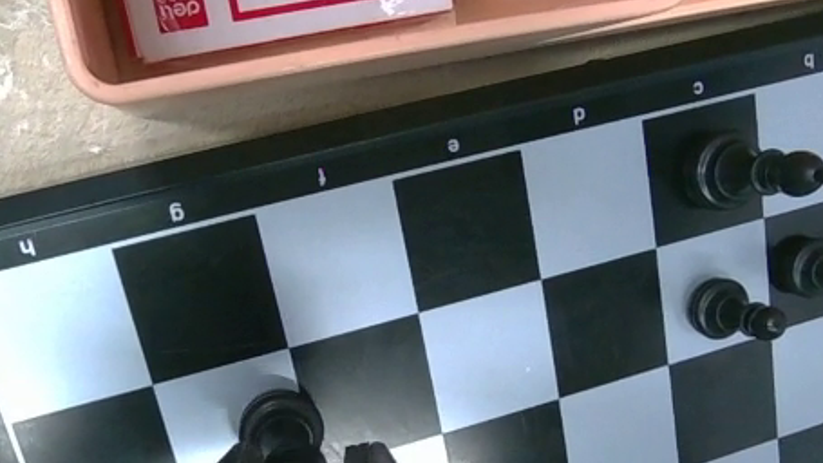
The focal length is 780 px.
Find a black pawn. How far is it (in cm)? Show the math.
Pixel: (724, 313)
Edge pixels: (689, 308), (781, 311)
Size in the image = √((781 - 689)² + (311 - 308)²) = 92 px
Physical size ≈ 2.1 cm
Distance from the camera = focal length × physical size / size in the image = 780 × 2.1 / 92 = 17.8 cm
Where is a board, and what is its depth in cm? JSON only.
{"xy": [431, 259], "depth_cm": 18.1}
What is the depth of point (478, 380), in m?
0.191
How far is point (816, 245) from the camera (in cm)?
19.8
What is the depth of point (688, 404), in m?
0.206
